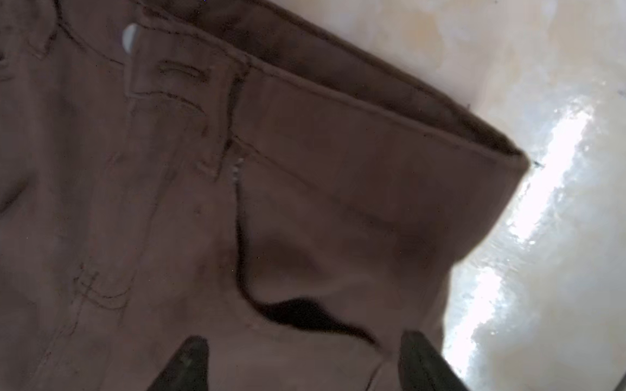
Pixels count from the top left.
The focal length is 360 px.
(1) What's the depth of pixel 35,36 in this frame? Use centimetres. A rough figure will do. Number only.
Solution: 18
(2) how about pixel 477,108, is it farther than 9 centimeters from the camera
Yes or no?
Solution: Yes.
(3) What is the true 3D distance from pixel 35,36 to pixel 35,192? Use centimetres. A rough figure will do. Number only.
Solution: 8
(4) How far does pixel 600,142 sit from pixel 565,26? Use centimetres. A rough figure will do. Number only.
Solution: 4
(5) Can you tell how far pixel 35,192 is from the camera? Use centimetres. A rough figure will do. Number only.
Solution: 20
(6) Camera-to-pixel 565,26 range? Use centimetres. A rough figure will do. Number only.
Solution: 13
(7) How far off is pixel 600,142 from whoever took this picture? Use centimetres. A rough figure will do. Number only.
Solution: 14
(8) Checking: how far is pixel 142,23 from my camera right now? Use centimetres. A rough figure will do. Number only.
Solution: 16
